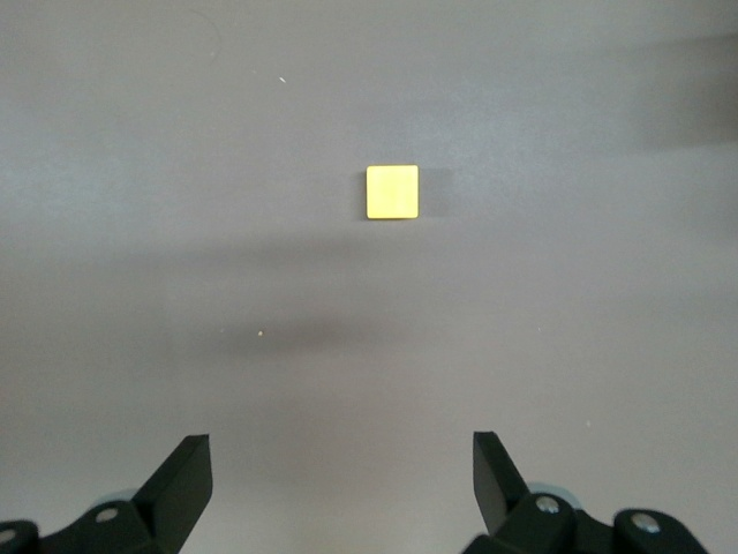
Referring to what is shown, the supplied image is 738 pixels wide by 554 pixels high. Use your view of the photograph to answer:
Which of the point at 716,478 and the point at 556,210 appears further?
the point at 716,478

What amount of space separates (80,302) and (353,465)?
14.86 inches

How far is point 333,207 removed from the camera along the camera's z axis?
1.590 ft

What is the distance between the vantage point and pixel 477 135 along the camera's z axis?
46.3cm

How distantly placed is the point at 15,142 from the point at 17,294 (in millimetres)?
175

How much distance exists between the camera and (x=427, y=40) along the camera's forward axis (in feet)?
1.47

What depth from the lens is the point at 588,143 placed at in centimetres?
45.7

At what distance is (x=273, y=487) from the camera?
1.808 ft

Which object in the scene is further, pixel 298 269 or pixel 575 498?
pixel 575 498

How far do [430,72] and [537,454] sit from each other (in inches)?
17.52

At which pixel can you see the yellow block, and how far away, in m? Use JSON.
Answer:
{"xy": [393, 192], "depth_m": 0.433}

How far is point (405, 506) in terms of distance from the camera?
21.49 inches

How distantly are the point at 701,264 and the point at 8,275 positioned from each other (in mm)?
781

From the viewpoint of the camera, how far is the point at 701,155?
453mm

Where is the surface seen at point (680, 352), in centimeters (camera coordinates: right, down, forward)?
(34.4, 8.2, 49.2)

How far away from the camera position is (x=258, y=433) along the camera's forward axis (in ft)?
1.77

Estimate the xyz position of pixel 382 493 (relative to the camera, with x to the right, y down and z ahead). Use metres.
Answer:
(0.013, 0.263, 0.544)

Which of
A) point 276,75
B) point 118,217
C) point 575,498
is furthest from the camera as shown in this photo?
point 575,498
